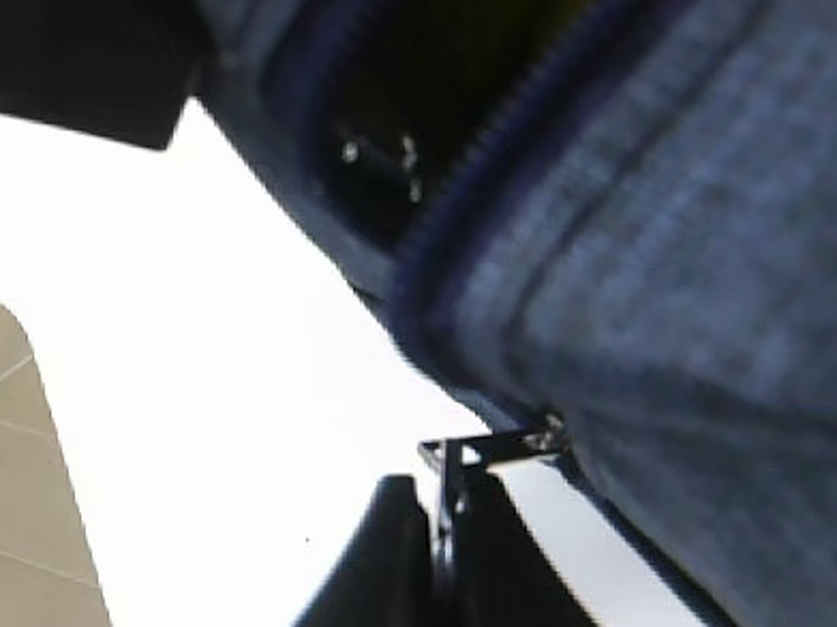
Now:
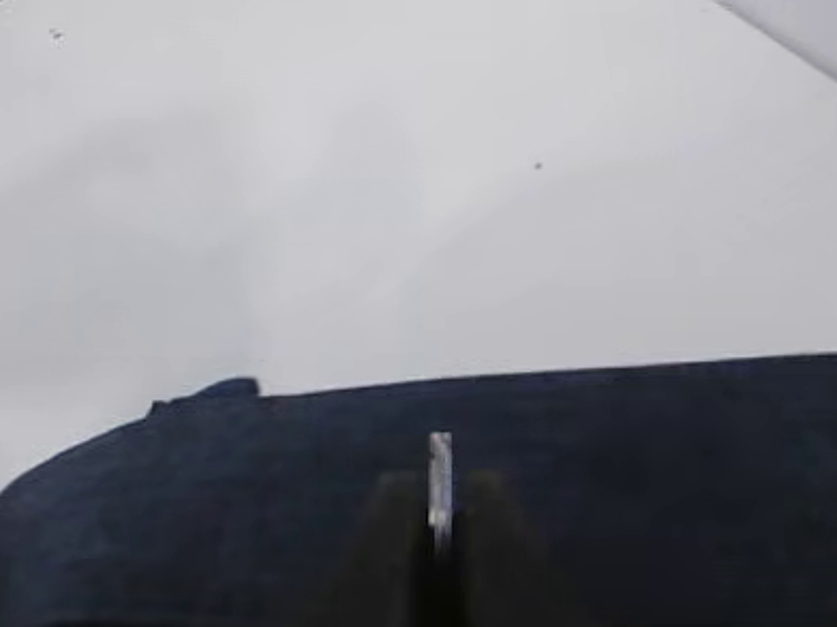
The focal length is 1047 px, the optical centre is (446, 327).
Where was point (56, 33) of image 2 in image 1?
out of view
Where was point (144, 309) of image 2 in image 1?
out of view
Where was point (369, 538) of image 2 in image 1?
on the gripper
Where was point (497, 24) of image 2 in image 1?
out of view
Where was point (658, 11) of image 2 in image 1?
out of view
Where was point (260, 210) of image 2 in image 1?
out of view
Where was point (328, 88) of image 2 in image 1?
out of view
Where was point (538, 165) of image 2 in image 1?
out of view
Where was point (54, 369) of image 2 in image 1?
out of view
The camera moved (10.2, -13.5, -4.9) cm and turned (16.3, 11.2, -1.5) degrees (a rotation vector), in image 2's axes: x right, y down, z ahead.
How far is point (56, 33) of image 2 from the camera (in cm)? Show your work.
In image 1: out of view, so can't triangulate
Estimated depth ≈ 64.7 cm
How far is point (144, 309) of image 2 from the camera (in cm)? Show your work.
In image 1: out of view, so can't triangulate
Estimated depth ≈ 48.0 cm
